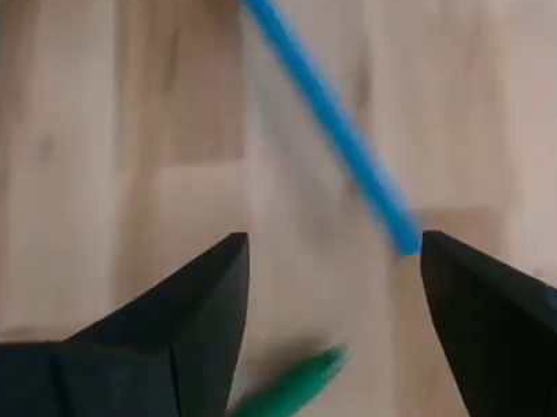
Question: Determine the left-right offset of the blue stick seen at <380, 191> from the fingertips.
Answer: Right by 1.6cm.

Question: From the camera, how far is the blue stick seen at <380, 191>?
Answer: 14.6cm.

